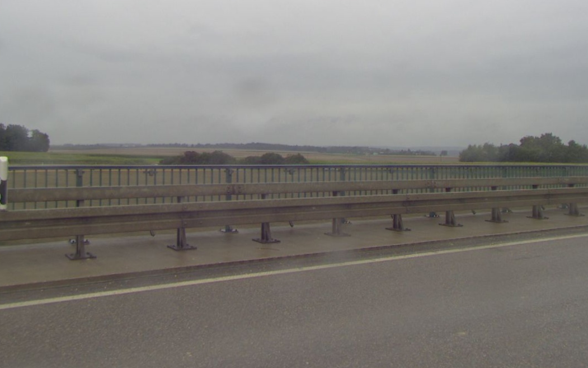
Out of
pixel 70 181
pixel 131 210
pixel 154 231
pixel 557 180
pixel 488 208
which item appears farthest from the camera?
pixel 557 180

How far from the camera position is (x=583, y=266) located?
7.07 m

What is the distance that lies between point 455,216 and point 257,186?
459 centimetres

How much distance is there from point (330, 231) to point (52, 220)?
416 centimetres

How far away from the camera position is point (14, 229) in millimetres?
5726

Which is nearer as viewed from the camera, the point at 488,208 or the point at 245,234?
the point at 245,234

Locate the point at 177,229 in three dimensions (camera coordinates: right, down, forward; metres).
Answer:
(-1.54, 0.57, 7.19)

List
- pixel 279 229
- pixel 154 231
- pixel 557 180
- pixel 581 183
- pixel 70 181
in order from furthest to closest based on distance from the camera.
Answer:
pixel 557 180 > pixel 581 183 > pixel 279 229 > pixel 154 231 > pixel 70 181

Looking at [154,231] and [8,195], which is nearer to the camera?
[8,195]

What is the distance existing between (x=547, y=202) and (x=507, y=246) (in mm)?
5966

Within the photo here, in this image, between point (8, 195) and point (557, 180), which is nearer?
point (8, 195)

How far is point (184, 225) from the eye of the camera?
8.09m

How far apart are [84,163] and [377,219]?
16.9 ft

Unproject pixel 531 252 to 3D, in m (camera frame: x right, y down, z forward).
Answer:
(3.13, 0.86, 7.83)

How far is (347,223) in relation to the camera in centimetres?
935

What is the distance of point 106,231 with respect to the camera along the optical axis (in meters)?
7.51

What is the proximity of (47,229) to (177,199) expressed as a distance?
1596 millimetres

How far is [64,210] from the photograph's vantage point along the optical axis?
606 centimetres

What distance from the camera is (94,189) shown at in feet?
21.2

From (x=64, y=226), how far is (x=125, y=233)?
1.64 m

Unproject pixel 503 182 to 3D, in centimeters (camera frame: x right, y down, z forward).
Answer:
(460, -6, 1282)

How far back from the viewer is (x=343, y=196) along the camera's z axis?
850 cm

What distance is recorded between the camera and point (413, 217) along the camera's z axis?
10.5 meters
